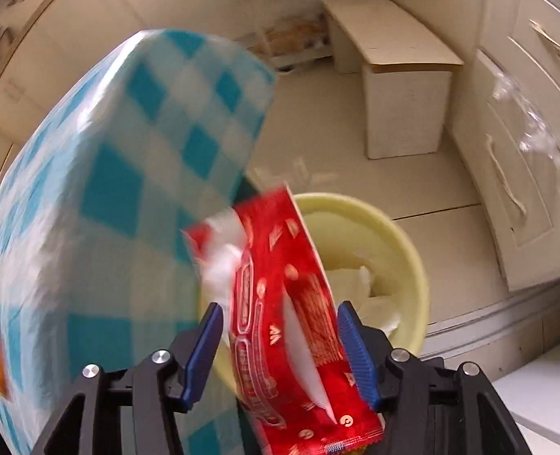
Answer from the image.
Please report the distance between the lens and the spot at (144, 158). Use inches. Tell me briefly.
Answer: Roughly 6.8 inches from the viewpoint.
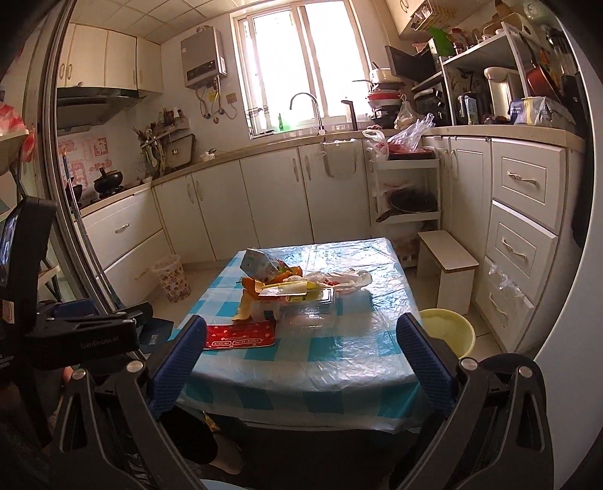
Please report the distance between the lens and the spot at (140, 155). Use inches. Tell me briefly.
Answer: Roughly 65.3 inches from the viewpoint.
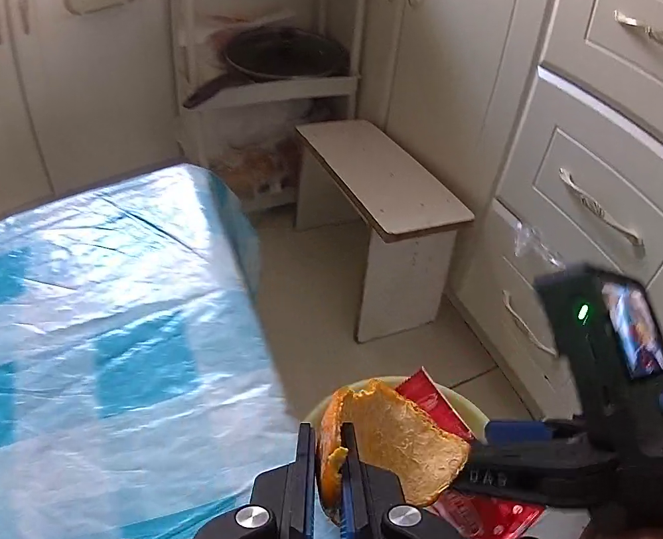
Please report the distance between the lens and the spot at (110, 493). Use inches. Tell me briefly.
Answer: Roughly 5.6 inches from the viewpoint.
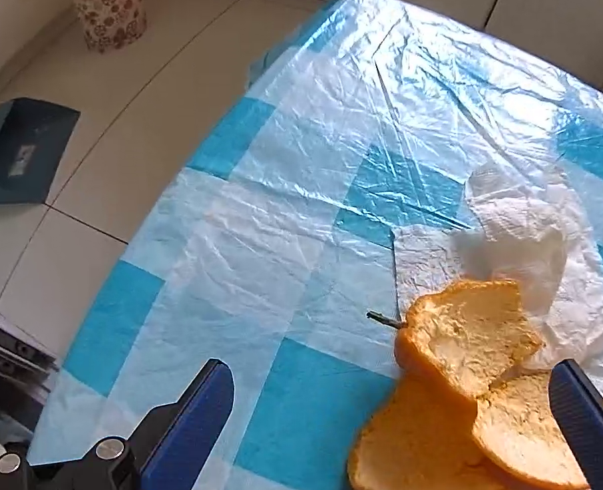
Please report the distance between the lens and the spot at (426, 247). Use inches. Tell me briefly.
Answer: Roughly 7.2 inches from the viewpoint.
